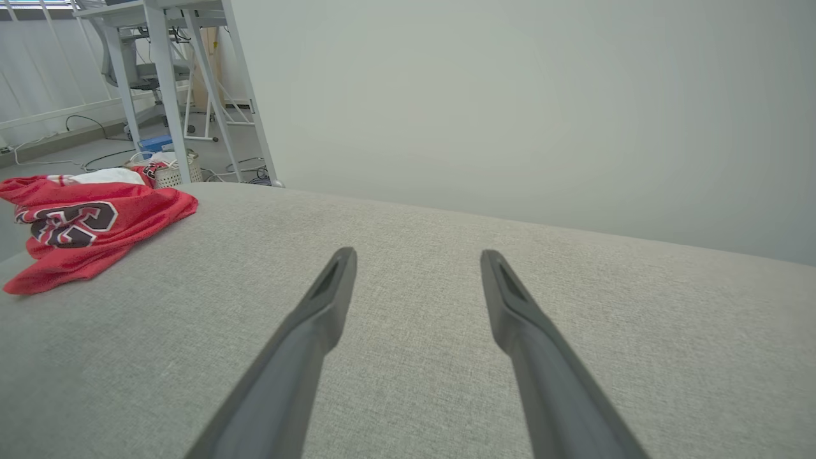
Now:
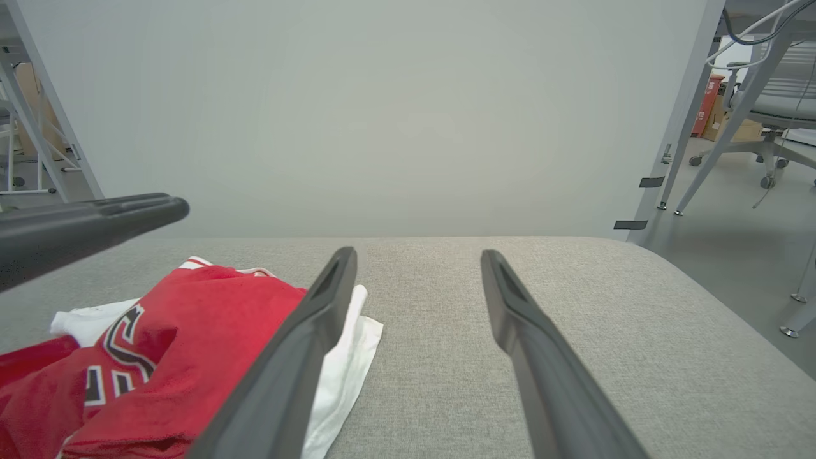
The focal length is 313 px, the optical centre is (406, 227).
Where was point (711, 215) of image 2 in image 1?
out of view
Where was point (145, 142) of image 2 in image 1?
[309, 102]
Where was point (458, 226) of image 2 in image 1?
[616, 223]
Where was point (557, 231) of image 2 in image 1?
[749, 248]
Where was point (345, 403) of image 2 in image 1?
hidden
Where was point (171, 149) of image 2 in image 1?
[331, 110]
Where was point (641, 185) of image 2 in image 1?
out of view
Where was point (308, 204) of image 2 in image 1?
[449, 177]
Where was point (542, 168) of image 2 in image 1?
[752, 168]
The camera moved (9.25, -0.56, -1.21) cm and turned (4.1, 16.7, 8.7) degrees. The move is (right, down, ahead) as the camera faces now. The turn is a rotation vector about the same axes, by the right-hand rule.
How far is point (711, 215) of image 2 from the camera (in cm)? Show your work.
In image 1: out of view, so can't triangulate
Estimated depth: about 137.0 cm
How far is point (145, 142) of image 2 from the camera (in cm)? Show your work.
In image 1: (309, 102)
Lens distortion: too large to triangulate
Estimated depth: about 62.1 cm
